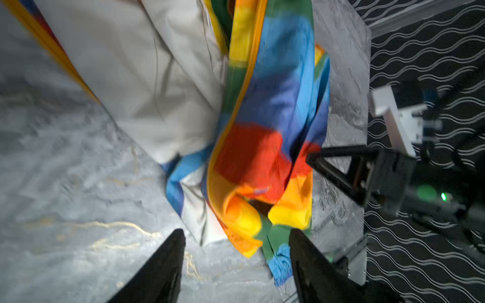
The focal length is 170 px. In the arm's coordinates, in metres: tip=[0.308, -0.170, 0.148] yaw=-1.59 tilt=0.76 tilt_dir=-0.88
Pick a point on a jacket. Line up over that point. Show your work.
Jacket: pixel (264, 146)
Spot straight below the gripper: (172, 191)
Gap right in the picture: about 0.056 m
Gap up in the picture: about 0.048 m
Picture right, in the arm's axes = (cos(yaw), sin(yaw)) = (cos(-1.59), sin(-1.59)) = (-0.019, -1.000)
Picture up, in the arm's axes = (-sin(yaw), cos(yaw)) = (1.000, -0.019)
Move = gap right * picture right + gap up * picture up = 0.056 * (-0.019, -1.000) + 0.048 * (1.000, -0.019) = (0.047, -0.057) m
New position = tip + move = (0.308, -0.170) + (0.047, -0.057) = (0.355, -0.227) m
Length of the move = sqrt(0.047^2 + (-0.057)^2) = 0.074 m
Lined up before moving (within 0.02 m)? 0.074 >= 0.02, so no
